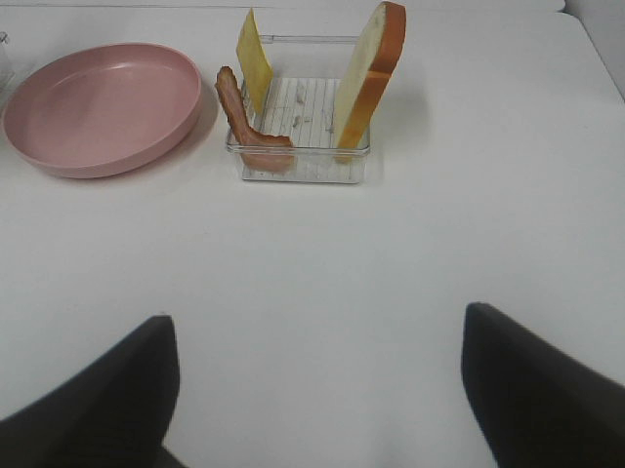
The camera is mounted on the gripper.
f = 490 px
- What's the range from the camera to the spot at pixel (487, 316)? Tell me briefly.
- Approximately 0.108 m.
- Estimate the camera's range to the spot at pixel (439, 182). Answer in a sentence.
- It's 0.465 m away.
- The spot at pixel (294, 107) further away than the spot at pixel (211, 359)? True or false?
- True
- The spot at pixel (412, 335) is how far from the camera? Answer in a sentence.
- The camera is 0.368 m from the spot at pixel (412, 335).
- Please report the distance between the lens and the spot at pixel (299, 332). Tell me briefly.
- About 0.372 m from the camera.
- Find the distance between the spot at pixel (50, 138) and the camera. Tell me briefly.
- 0.509 m from the camera.
